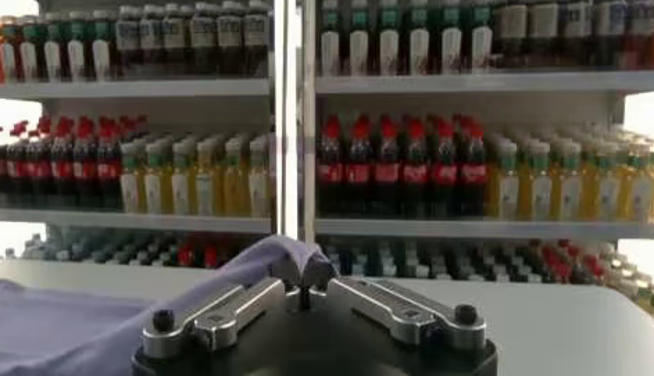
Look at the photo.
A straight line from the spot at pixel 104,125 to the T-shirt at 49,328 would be 99.0 centimeters long.
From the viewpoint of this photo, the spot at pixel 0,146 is 124.5 centimeters away.
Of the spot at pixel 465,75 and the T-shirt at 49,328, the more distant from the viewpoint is the spot at pixel 465,75.
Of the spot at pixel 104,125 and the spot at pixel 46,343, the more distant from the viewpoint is the spot at pixel 104,125.
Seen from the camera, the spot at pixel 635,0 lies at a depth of 109.9 centimeters.
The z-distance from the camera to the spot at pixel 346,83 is 114.7 centimeters.
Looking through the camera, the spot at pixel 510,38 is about 114.2 centimeters away.
